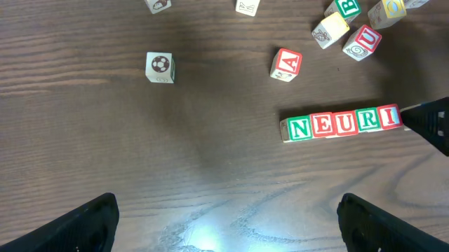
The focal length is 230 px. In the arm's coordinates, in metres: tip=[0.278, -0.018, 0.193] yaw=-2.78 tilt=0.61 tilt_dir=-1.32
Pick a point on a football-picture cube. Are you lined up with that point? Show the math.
Football-picture cube: at (161, 66)
Spot straight below the gripper: (212, 176)
Error right in the image ≈ -0.066 m
Error up in the image ≈ 0.132 m
Image right, in the arm's axes = (cos(yaw), sin(yaw)) = (cos(-2.78), sin(-2.78)) = (-0.935, -0.354)
Image up, in the arm's axes = (-sin(yaw), cos(yaw)) = (0.354, -0.935)
Move = error right × image right + error up × image up = -0.066 × (-0.935, -0.354) + 0.132 × (0.354, -0.935) = (0.108, -0.100) m
Goal = tip + move = (0.278, -0.018) + (0.108, -0.100) = (0.386, -0.118) m
Length of the move = √(0.108² + (-0.100)²) = 0.147 m
Lined up (within 0.02 m)? 0.147 ≥ 0.02, so no
